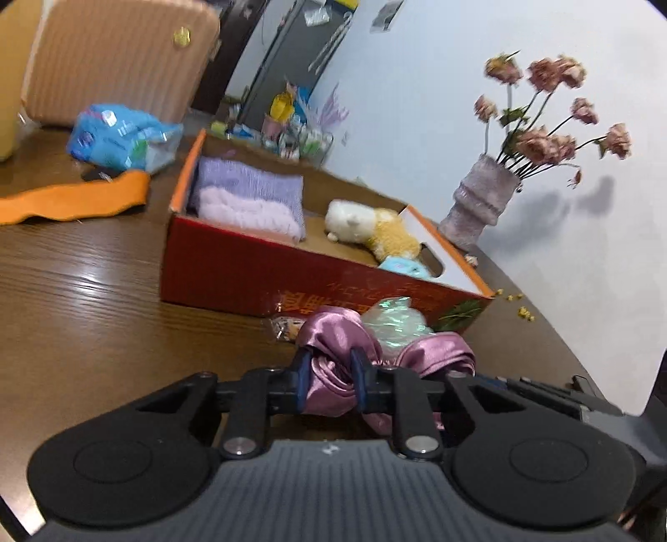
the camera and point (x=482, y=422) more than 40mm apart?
yes

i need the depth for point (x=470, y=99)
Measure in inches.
approximately 40.0in

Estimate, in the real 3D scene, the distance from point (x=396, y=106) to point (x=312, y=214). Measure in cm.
approximately 135.7cm

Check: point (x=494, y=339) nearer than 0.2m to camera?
no

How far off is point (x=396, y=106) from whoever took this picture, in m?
approximately 1.445m

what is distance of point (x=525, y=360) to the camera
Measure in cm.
approximately 40.4cm

